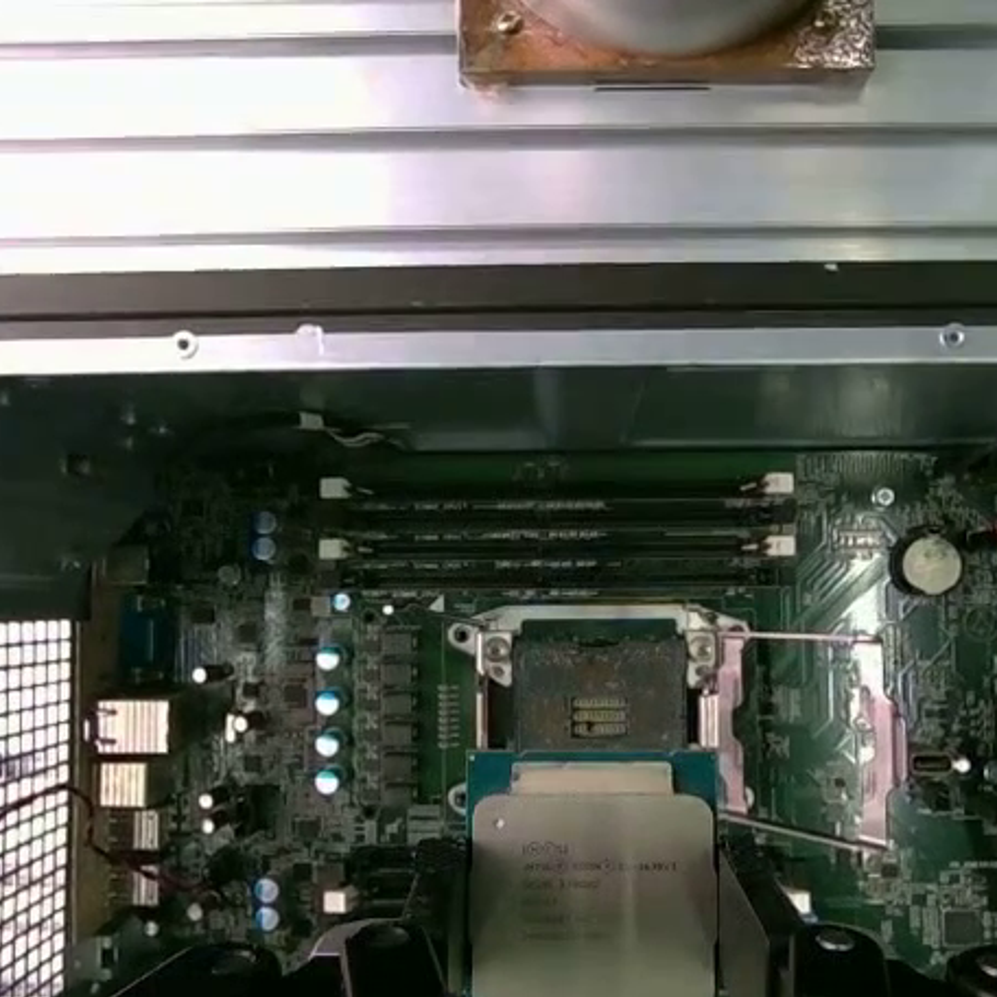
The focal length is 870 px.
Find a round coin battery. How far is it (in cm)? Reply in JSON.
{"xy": [923, 562], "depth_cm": 29.3}
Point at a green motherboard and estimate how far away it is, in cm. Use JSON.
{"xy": [219, 659], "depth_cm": 30.2}
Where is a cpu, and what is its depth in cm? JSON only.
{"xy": [593, 906], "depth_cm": 15.0}
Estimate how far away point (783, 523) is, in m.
0.286
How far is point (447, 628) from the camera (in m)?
0.301
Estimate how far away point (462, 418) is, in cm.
27.5
